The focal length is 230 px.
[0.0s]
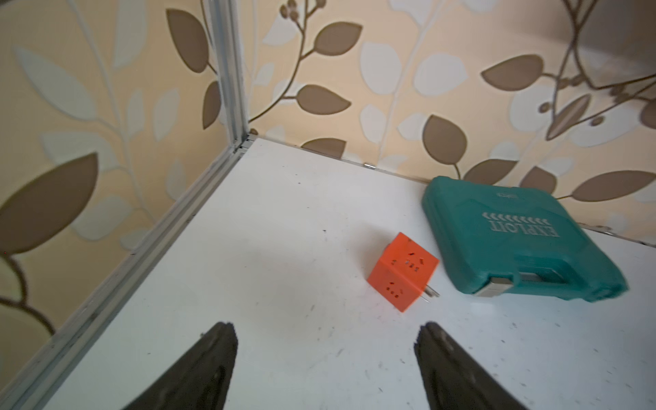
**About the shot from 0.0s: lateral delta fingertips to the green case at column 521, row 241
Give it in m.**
0.295 m to the right.

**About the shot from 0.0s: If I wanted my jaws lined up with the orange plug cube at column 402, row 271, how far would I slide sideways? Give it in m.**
0.089 m to the right.

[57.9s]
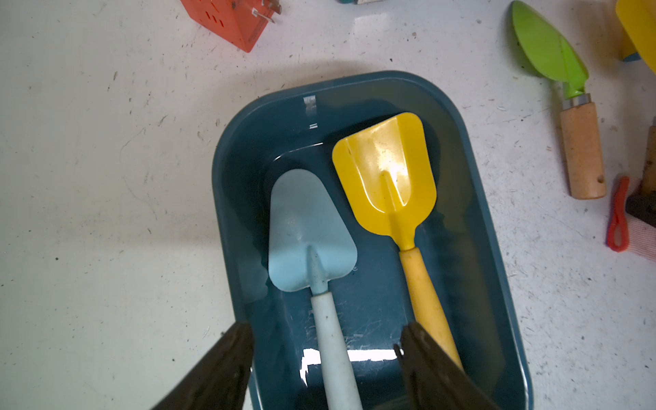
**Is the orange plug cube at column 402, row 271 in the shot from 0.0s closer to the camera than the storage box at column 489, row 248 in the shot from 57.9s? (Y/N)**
N.

